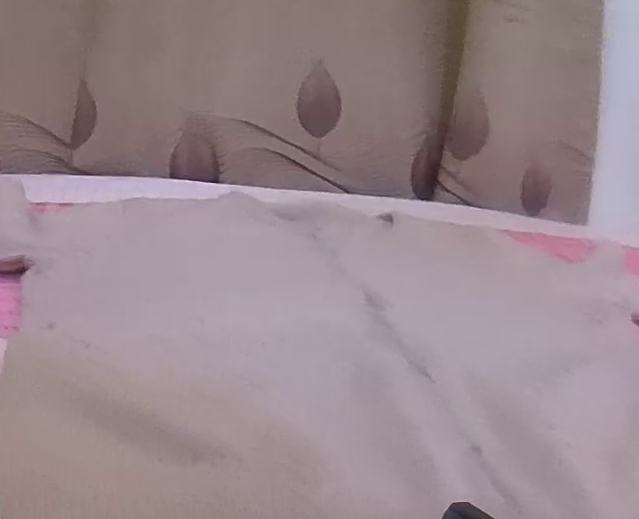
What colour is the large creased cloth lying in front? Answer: Pale beige
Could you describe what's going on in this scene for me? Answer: A plain, wrinkled piece of fabric is spread out over a surface, with bits of something pink and white showing around its edges. Behind it hangs a curtain decorated with leaf shapes and curving lines. A small dark object pokes in at the bottom of the view.
distance from camera to the point at (232,361) in cm? Return JSON. Answer: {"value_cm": 34.7}
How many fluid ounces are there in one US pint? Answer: There are 16 US fluid ounces in one US pint.
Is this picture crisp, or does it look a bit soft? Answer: A bit soft and grainy
Give the 3D distance separating the patterned beige curtain at (143,23) and the point at (232,361). Report lengths in cm. Return JSON. Answer: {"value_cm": 45.5}
